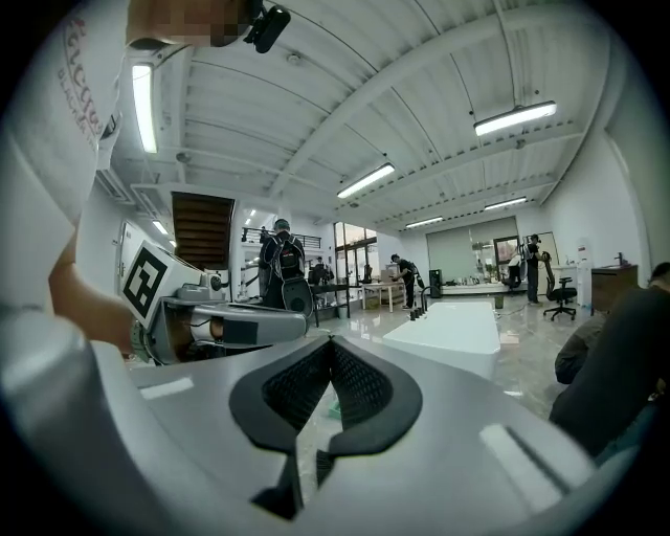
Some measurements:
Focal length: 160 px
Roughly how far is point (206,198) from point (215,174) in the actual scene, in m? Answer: Estimated: 0.85 metres.
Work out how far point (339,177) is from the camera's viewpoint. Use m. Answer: Close to 2.73 metres.
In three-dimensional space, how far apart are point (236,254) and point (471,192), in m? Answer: Straight line: 5.52 metres.
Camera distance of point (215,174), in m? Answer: Depth: 2.08 metres.
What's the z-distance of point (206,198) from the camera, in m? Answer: Point (206,198) sits about 2.62 metres away.
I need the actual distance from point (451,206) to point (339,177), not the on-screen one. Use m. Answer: Estimated: 3.14 metres.
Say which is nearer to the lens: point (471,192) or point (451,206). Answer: That would be point (471,192).
